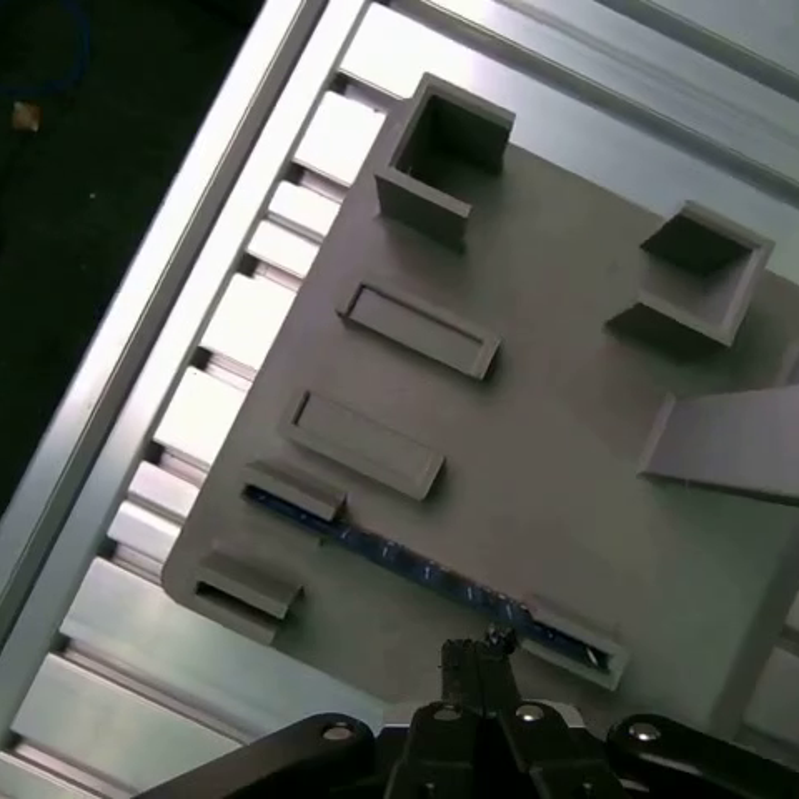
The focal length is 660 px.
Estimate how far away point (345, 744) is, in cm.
10.6
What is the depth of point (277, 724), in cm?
24.3
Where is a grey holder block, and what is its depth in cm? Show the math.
Position in the image: (456, 132)
Edges: (410, 226), (475, 96)
Span in the image = sqrt((475 - 410)**2 + (226 - 96)**2) = 145 px
True span ~ 4.8 cm
Distance = focal length * true span / span in the image = 660 * 4.8 / 145 = 21.8 cm
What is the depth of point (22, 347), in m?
1.051
